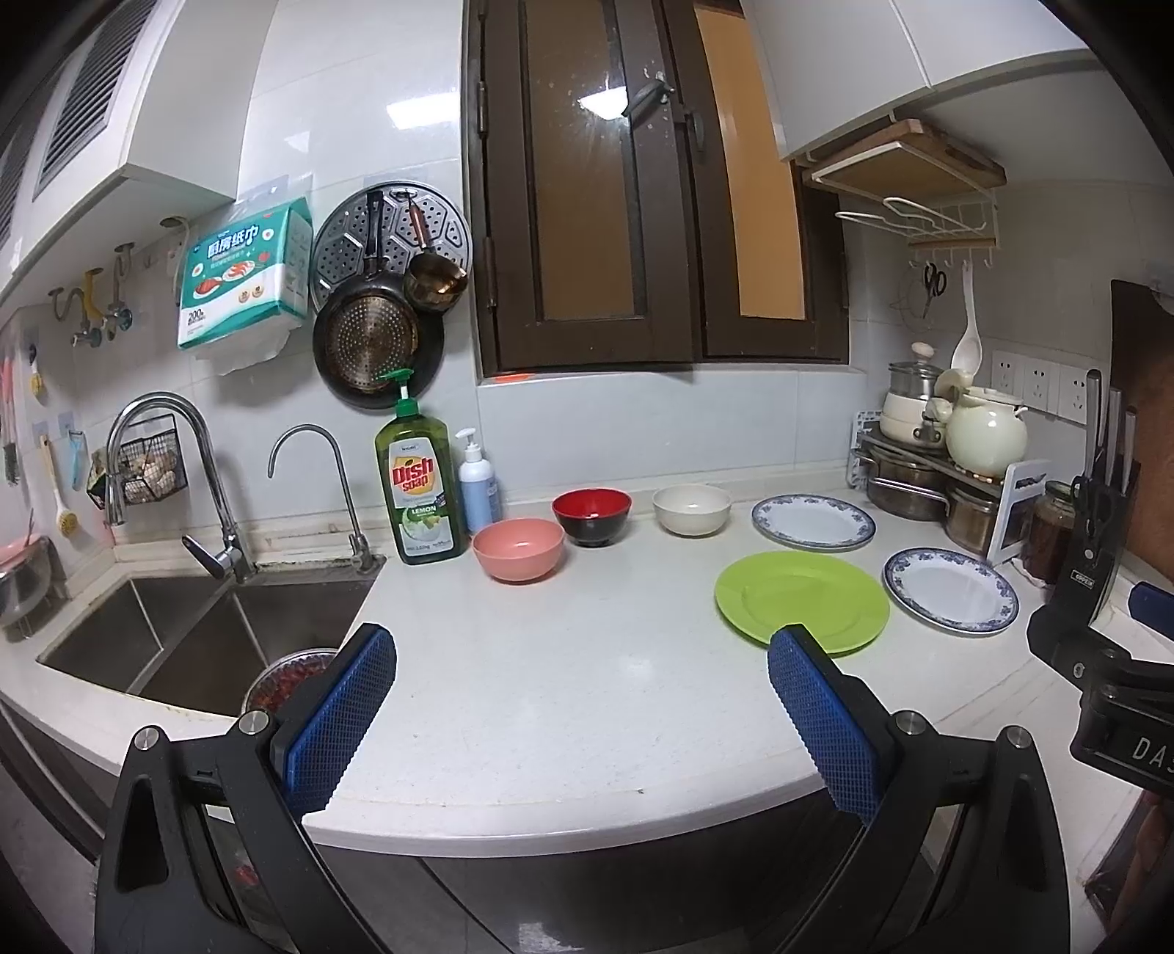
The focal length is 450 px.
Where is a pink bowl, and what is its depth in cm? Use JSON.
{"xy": [511, 541], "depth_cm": 65.3}
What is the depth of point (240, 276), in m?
0.472
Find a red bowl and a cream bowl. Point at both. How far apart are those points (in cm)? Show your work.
Red bowl: pixel (580, 518), depth ≈ 62.9 cm
Cream bowl: pixel (679, 518), depth ≈ 65.5 cm
Gap across the image ≈ 14.5 cm
Depth gap = 65.5 - 62.9 = 2.6 cm
Straight-line distance = sqrt(gap across the image^2 + depth gap^2) = sqrt(14.5^2 + 2.6^2) = 14.7 cm
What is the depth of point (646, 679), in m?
0.404
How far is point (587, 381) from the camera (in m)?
0.713
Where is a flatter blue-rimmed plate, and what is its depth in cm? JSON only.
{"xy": [808, 521], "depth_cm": 69.8}
